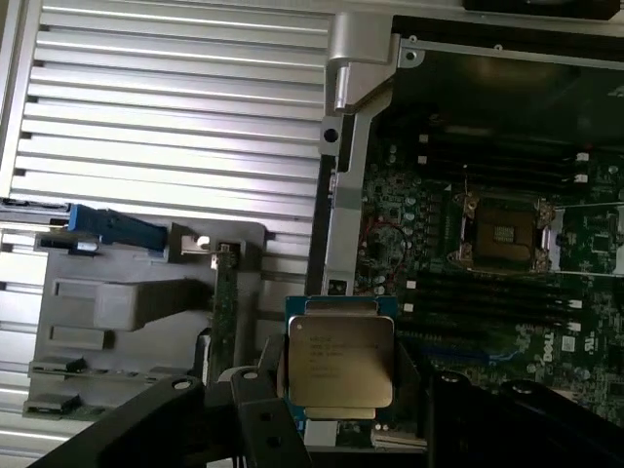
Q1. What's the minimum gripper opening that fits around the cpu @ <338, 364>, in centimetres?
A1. 3.9

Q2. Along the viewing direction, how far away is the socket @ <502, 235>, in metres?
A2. 0.361

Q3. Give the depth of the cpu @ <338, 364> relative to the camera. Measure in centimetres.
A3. 14.0

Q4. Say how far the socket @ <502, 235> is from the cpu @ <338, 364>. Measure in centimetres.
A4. 28.3

